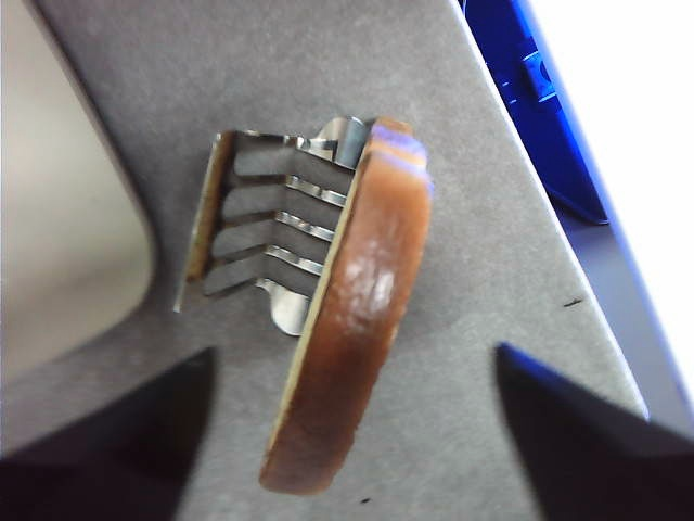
Pixel 79,442 has a depth from the camera of 84 mm.
The distance between the lens and pixel 376,245 is 109 mm.
Comparing how far pixel 473,452 and pixel 653,81 are from the camera, the nearer is pixel 653,81.
Pixel 235,294 sits 274 mm from the camera.
From where the picture was taken, pixel 149,319 is about 289 mm away.
The distance of pixel 422,401 from pixel 235,294 is about 117 mm.
The actual distance between pixel 79,442 and pixel 653,81 is close to 241 mm.
